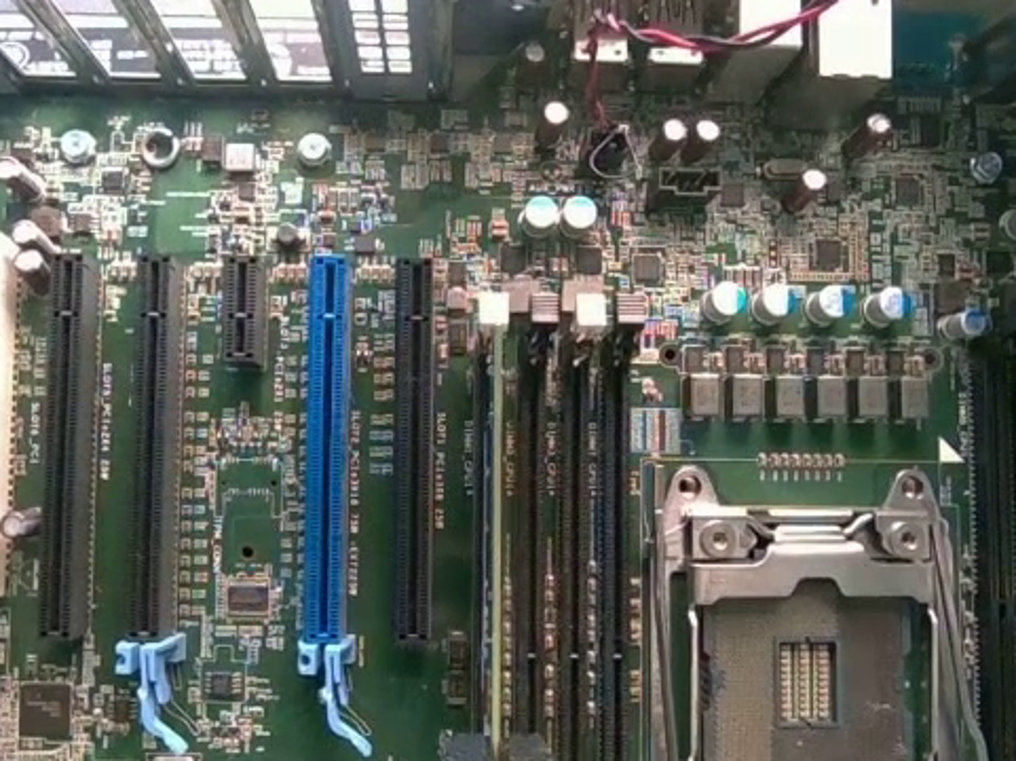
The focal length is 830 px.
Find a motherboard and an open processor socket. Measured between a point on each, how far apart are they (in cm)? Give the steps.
Motherboard: at (246, 557), depth ≈ 20.3 cm
Open processor socket: at (810, 662), depth ≈ 20.3 cm
Difference across the image ≈ 14.0 cm
Depth difference = 20.3 − 20.3 = 0.0 cm
Total distance = √(difference across the image² + depth difference²) = √(14.0² + 0.0²) = 14.0 cm
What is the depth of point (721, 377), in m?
0.205
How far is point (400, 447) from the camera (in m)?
0.200
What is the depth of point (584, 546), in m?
0.203
